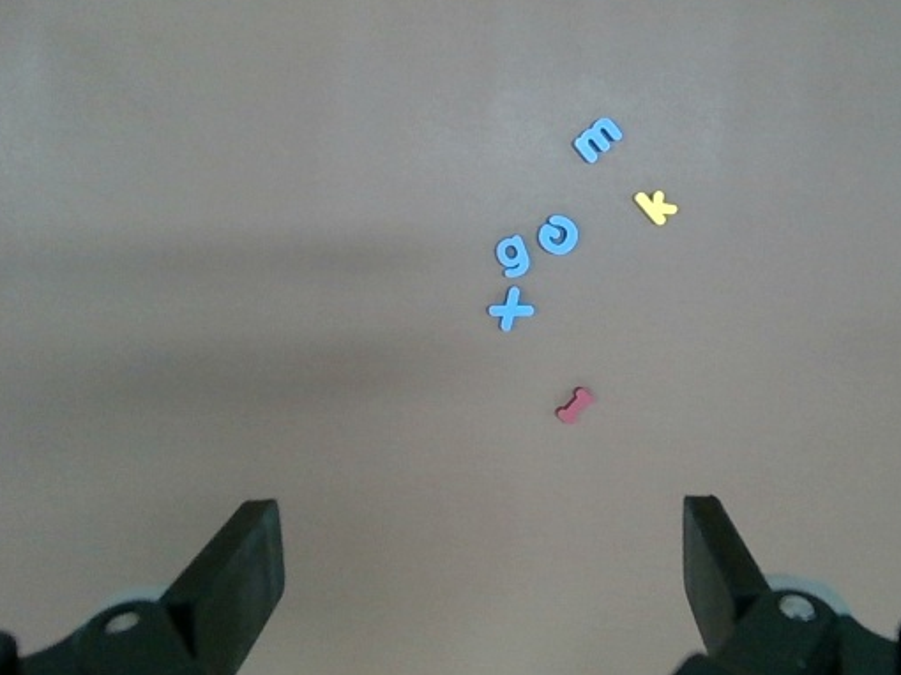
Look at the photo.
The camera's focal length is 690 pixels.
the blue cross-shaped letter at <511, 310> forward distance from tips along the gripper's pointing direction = 16.0in
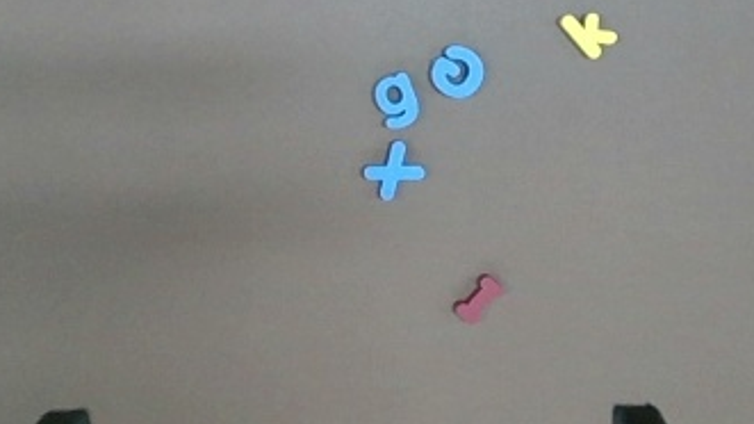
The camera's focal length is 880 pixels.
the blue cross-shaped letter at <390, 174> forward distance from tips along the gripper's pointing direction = 15.2in
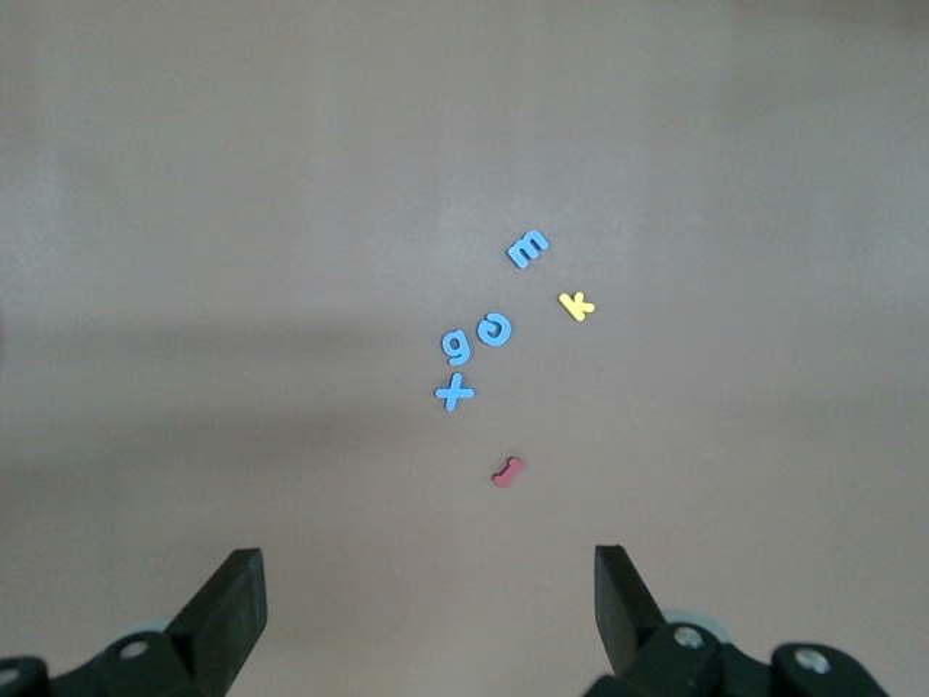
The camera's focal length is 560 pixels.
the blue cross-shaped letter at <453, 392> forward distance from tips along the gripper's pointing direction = 15.5in
